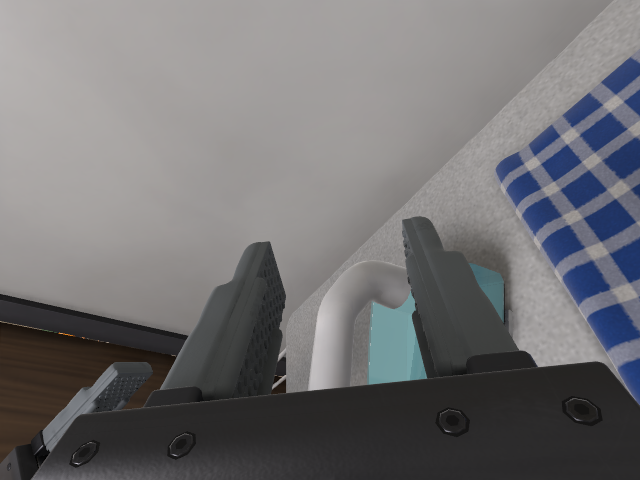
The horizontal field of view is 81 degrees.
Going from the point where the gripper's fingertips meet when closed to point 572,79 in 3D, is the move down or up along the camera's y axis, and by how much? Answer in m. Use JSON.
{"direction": "up", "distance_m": 0.150}

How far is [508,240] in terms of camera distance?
33.3 centimetres

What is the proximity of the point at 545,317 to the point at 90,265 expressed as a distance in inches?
26.16

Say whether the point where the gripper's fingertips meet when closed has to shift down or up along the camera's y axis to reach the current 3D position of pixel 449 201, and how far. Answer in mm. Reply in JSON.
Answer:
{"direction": "up", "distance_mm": 50}

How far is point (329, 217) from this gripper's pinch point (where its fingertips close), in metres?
0.44

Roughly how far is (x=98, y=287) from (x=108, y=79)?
411mm

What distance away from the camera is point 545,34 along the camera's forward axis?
16.33 inches

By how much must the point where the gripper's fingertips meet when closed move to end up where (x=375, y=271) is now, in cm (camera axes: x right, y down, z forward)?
(3.5, 1.7, 14.2)

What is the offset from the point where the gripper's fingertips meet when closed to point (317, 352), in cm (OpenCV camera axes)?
(-1.0, 7.1, 11.2)

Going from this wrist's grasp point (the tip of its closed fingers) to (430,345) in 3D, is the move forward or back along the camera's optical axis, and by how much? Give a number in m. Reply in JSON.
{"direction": "back", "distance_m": 0.067}

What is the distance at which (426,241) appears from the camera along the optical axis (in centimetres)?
12.3

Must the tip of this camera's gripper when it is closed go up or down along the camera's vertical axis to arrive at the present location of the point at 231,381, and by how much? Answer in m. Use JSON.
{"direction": "down", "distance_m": 0.025}

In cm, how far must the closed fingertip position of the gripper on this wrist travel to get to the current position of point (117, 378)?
18.0

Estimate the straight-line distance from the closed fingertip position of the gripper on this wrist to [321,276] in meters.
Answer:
0.56

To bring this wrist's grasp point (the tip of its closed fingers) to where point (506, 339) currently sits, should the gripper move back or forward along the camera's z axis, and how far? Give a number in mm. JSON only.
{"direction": "back", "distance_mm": 73}

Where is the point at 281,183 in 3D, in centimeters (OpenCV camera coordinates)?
(-5.5, -8.1, 54.0)

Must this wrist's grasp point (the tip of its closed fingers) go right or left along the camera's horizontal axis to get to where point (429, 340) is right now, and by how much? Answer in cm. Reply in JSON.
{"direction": "right", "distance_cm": 1.7}

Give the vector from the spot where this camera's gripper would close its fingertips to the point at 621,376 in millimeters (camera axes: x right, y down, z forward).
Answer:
(169, 72, 68)

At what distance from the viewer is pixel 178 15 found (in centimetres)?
37.8

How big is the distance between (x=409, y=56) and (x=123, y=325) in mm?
715
